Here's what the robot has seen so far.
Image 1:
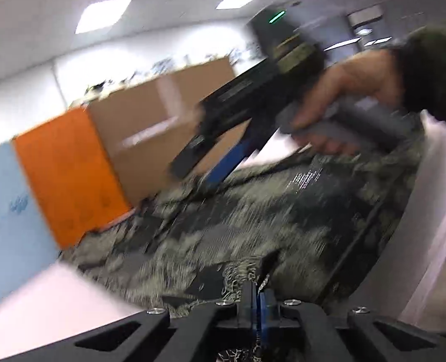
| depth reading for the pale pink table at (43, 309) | 33 cm |
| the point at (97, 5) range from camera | 303 cm |
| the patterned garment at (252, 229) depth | 30 cm |
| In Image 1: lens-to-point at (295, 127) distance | 28 cm |
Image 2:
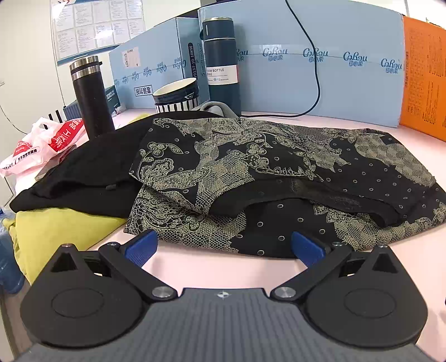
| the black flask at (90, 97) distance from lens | 35 cm |
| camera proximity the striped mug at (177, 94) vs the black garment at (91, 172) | the black garment |
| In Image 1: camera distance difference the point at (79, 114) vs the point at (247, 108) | 42 cm |
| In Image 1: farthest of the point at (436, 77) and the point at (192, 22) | the point at (192, 22) |
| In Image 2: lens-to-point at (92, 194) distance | 19 cm |
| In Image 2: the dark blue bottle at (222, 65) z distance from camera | 37 cm |
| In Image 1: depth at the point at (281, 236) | 25 cm |
